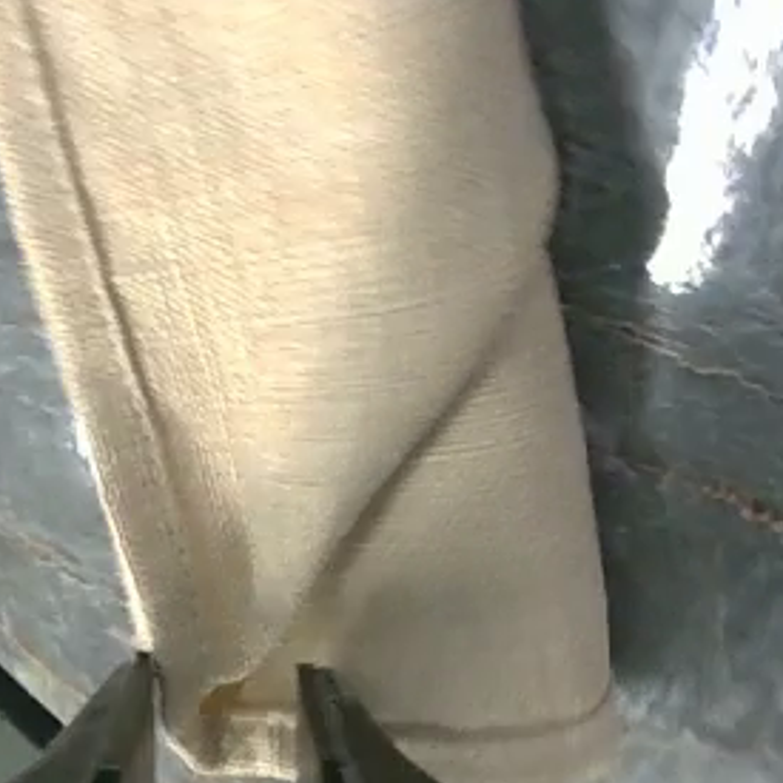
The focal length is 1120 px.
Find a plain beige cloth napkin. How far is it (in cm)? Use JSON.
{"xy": [274, 149], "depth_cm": 11.8}
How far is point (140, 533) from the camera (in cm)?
14.8
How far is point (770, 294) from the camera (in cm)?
11.4
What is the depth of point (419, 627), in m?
0.140
